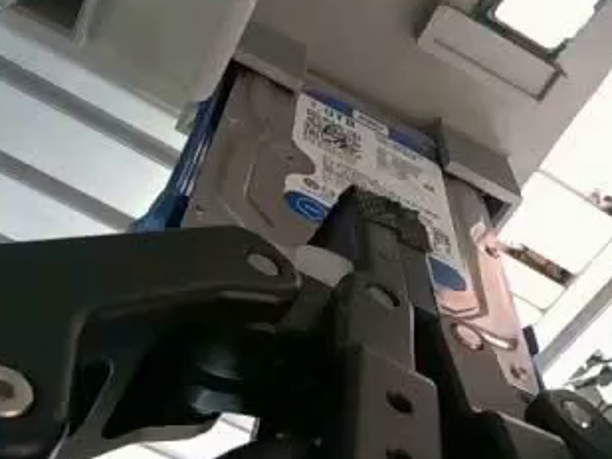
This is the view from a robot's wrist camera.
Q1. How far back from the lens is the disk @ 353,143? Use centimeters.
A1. 27.0 centimeters

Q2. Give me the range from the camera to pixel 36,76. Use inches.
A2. 12.8 inches

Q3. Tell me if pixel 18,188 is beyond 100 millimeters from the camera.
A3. yes

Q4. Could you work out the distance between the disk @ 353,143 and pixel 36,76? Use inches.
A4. 5.6 inches

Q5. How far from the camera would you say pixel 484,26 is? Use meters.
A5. 0.293 meters

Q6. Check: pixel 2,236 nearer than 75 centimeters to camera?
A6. yes

